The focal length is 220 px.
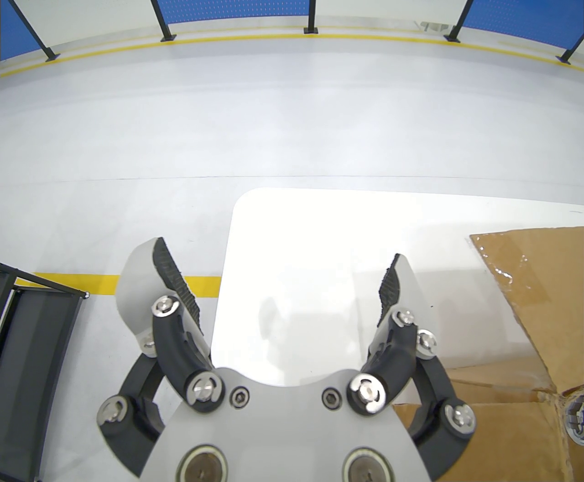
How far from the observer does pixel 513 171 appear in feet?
4.14

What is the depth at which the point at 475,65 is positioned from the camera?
1783 mm

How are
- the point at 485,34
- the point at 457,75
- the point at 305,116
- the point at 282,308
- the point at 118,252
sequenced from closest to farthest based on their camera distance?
the point at 282,308 → the point at 118,252 → the point at 305,116 → the point at 457,75 → the point at 485,34

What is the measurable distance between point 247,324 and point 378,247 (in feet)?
0.71

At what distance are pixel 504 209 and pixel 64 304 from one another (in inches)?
59.63

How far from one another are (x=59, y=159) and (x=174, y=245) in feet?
3.78

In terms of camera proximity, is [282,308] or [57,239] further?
[57,239]

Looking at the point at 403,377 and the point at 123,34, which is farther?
the point at 123,34

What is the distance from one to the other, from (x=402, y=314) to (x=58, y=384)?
52.39 inches

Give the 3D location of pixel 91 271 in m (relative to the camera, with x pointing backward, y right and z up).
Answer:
(-1.025, -0.937, -0.129)

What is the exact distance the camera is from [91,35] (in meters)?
1.98

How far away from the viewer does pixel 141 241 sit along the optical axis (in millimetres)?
1091

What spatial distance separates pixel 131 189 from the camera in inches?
48.56

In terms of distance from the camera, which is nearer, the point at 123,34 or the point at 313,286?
the point at 313,286

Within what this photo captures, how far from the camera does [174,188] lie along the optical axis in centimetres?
122.8

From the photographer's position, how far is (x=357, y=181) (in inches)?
48.54

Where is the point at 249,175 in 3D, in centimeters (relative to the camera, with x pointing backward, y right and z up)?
(-126.0, -19.7, 40.2)

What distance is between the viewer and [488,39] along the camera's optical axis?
196.8 cm

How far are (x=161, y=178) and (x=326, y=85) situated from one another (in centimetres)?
137.2

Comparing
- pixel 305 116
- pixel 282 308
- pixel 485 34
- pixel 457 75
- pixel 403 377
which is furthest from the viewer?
pixel 485 34

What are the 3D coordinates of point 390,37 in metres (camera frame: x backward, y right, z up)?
(-1.960, 1.032, 2.000)

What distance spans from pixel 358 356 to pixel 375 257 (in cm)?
13.7

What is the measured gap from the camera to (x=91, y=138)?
143.2cm
